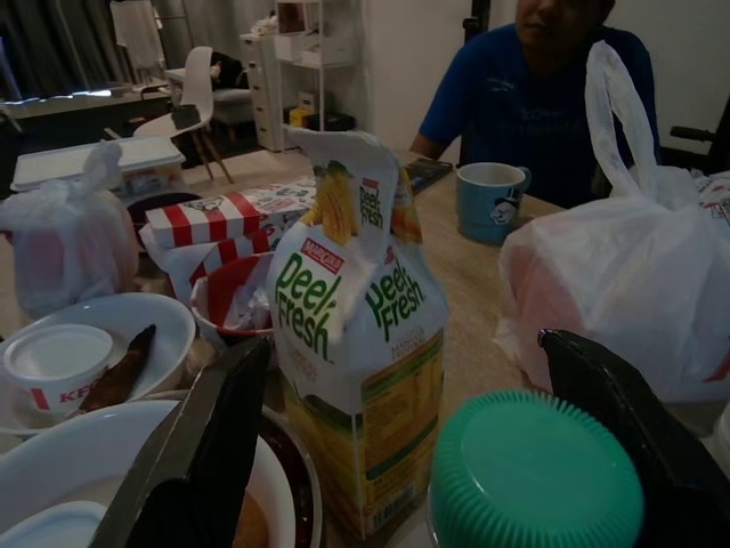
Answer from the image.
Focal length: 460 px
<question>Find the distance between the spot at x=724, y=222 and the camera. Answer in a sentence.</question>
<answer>From the lens, the spot at x=724, y=222 is about 296 millimetres away.</answer>
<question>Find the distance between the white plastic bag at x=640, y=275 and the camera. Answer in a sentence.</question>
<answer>From the lens, the white plastic bag at x=640, y=275 is about 280 millimetres away.</answer>
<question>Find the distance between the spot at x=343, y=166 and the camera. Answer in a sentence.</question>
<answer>From the lens, the spot at x=343, y=166 is about 188 millimetres away.</answer>
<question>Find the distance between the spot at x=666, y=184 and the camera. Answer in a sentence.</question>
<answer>From the lens, the spot at x=666, y=184 is about 320 millimetres away.</answer>
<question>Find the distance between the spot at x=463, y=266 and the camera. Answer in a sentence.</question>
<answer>From the lens, the spot at x=463, y=266 is about 507 millimetres away.</answer>
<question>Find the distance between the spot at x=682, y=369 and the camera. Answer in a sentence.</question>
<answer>From the lens, the spot at x=682, y=369 is about 278 millimetres away.</answer>
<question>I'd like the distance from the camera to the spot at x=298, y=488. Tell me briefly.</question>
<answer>The spot at x=298, y=488 is at a depth of 228 millimetres.</answer>
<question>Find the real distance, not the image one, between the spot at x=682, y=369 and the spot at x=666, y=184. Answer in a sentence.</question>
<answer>A straight line from the spot at x=682, y=369 to the spot at x=666, y=184 would be 128 millimetres long.</answer>
